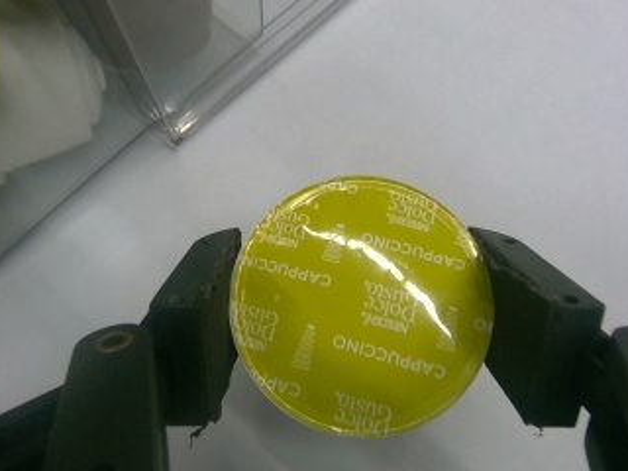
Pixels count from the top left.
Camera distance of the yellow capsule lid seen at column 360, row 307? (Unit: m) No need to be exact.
Somewhere near 0.07 metres.
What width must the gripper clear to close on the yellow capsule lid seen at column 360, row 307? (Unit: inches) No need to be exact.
2 inches or so.
